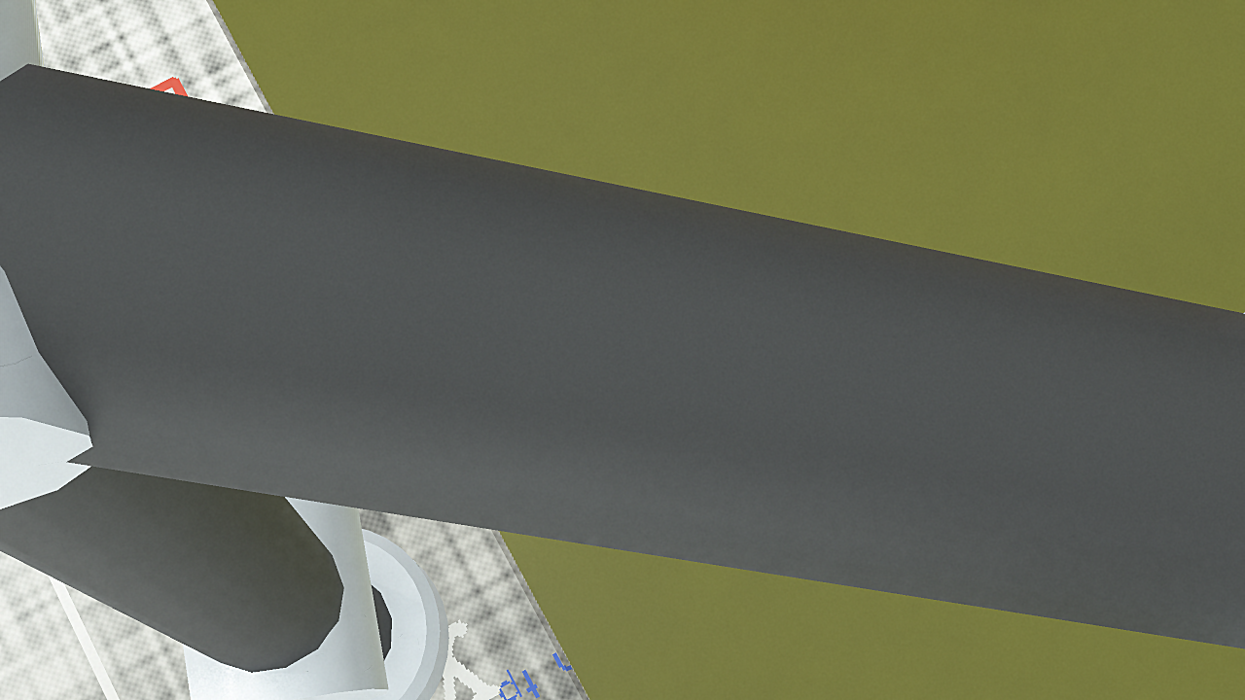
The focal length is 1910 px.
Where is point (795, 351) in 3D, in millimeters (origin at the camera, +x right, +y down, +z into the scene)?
(19, 0, 215)

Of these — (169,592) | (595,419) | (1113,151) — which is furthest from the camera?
(1113,151)

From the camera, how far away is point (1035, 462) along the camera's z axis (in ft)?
0.728

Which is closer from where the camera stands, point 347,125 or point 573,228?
point 573,228

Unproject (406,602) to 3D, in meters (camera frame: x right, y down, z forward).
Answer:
(-0.073, 0.085, 0.646)

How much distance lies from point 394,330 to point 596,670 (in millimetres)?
1319

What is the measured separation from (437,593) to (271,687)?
0.480ft

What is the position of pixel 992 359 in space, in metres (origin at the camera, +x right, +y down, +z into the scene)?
(0.043, 0.001, 0.222)

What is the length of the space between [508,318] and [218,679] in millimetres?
353

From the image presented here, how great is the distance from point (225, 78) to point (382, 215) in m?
0.546

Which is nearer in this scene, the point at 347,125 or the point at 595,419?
the point at 595,419

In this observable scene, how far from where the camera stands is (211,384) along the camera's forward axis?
0.201m

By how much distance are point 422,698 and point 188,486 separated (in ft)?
1.117

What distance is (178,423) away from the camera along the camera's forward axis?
0.204 meters

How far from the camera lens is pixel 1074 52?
1609 mm

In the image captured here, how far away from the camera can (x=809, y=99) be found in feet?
5.267

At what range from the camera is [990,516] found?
222 millimetres

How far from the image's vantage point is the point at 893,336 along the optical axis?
0.718ft

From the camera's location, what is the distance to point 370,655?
0.545 m

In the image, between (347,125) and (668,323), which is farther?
(347,125)

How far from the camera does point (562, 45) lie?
162.3cm

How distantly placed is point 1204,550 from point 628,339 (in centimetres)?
7.6

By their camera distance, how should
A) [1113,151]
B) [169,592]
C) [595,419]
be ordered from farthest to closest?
[1113,151]
[169,592]
[595,419]
